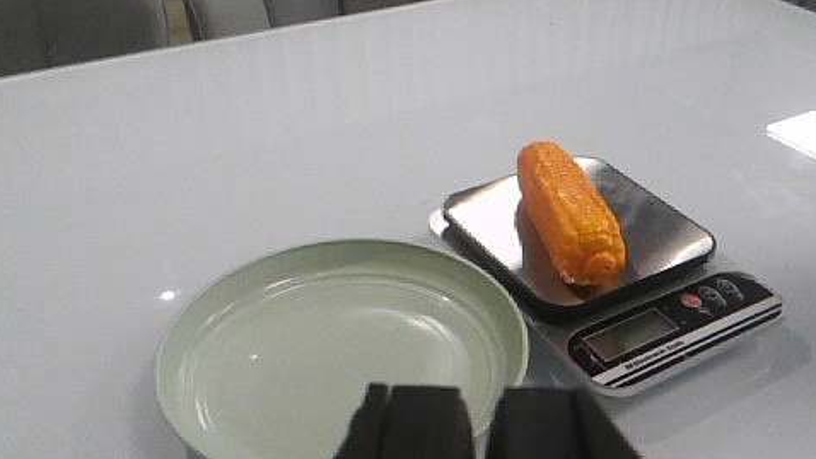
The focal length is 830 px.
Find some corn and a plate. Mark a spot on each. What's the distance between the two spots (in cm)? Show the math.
Corn: at (574, 219), depth ≈ 47.4 cm
Plate: at (267, 364), depth ≈ 46.8 cm
Difference across the image ≈ 19.1 cm
Depth difference = 47.4 − 46.8 = 0.6 cm
Total distance = √(difference across the image² + depth difference²) = √(19.1² + 0.6²) = 19.1 cm
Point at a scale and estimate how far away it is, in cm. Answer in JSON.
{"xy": [670, 313], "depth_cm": 49.0}
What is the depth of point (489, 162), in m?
0.682
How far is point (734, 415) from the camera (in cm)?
45.7
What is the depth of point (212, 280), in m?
0.545
